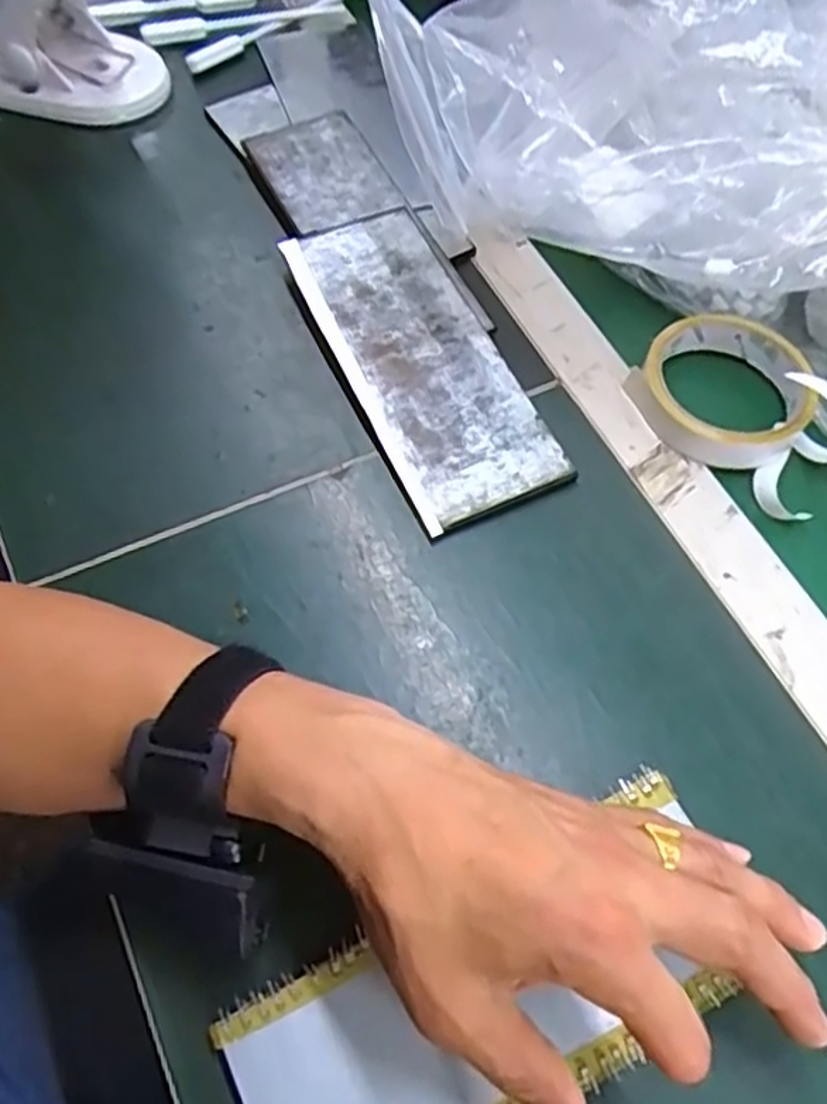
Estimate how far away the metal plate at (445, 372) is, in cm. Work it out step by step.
Edge pixels: (351, 223), (504, 505)
True size ≈ 17.7 cm
Size in pixels = √((504 - 351)² + (505 - 223)²) = 321 px
Focal length ≈ 820 px
Depth = focal length × true size / size in pixels = 820 × 17.7 / 321 = 45.2 cm
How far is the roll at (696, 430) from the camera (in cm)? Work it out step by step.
Edge pixels: (659, 332), (790, 447)
True size ≈ 9.5 cm
Size in pixels = √((790 - 659)² + (447 - 332)²) = 174 px
Depth = focal length × true size / size in pixels = 820 × 9.5 / 174 = 44.8 cm
